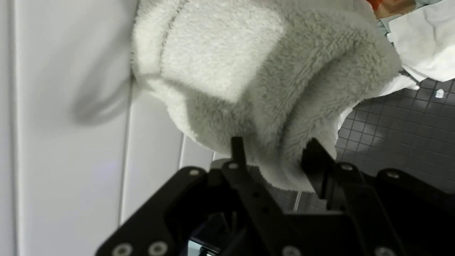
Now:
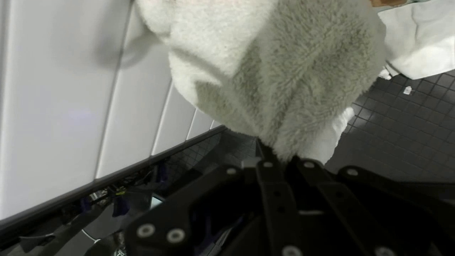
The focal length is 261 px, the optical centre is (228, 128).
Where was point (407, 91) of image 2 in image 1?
[440, 94]
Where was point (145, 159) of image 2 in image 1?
hidden
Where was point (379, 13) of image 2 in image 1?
[389, 22]
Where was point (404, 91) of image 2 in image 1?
[436, 95]
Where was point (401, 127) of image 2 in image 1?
[442, 133]
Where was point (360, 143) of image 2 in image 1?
[399, 156]
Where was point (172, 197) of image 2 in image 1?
on the gripper
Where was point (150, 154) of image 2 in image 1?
hidden
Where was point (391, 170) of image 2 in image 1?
[441, 182]
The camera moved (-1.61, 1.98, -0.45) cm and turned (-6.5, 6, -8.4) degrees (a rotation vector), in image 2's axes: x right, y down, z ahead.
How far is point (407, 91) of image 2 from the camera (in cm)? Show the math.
Match in image 1: (440, 94)
Lens distortion: small
Without the rotation = (440, 94) rotated by (6.5, -6, 8.4) degrees = (405, 95)
Parallax in y = 95 - 91 = 4 px, too small to triangulate
Depth by eye ~ 123.2 cm
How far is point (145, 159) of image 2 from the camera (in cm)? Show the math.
Match in image 1: hidden, so can't triangulate
Depth by eye ~ 29.0 cm
